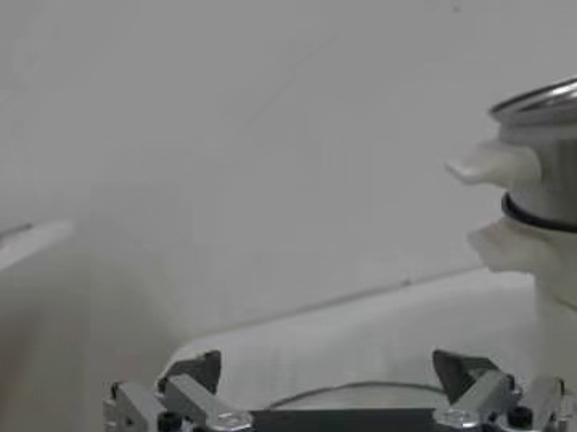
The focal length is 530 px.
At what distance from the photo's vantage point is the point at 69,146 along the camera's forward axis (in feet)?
2.281

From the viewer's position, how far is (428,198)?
2.219 feet

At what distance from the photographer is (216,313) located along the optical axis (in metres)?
0.728

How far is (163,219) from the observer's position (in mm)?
705

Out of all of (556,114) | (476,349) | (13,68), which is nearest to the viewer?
(556,114)

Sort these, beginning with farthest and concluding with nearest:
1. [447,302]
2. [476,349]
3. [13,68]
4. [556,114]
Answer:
[13,68] → [447,302] → [476,349] → [556,114]

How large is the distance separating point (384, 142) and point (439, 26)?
149 mm

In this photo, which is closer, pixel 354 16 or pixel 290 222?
pixel 354 16

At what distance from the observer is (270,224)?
697mm

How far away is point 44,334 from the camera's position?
75.0 cm

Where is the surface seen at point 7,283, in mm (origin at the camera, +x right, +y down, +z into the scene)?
(-392, 94, 737)

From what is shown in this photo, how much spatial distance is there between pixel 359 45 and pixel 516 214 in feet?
1.171

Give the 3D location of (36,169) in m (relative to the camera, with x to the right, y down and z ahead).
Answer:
(-0.333, -0.061, 0.704)

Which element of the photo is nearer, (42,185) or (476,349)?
(476,349)

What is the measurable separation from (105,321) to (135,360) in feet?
0.230

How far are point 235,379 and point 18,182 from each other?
15.74 inches

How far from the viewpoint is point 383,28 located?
638mm

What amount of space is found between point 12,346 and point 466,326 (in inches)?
24.66

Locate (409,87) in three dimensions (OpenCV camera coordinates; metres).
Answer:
(0.148, -0.157, 0.650)

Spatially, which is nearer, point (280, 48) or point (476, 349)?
point (476, 349)

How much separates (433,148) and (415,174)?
38mm

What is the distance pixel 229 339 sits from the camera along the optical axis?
68.6 centimetres

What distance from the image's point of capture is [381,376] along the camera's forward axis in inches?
19.37
